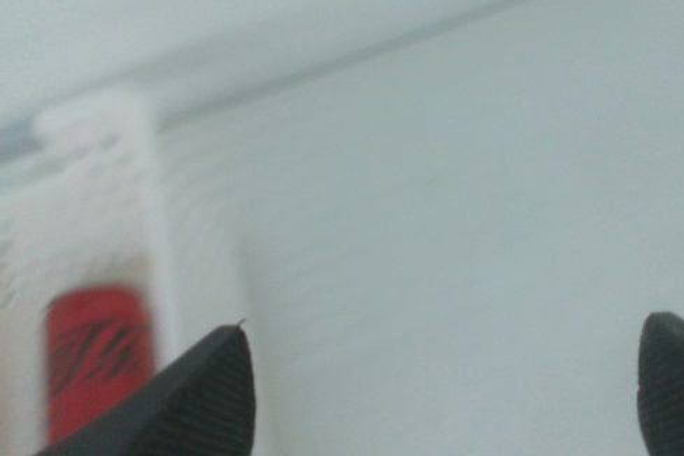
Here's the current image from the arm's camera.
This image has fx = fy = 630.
end effector lateral offset to the red soda can at (100,353)	left by 18.5 cm
forward reach from fingertips to the red soda can at (100,353)	20.2 cm
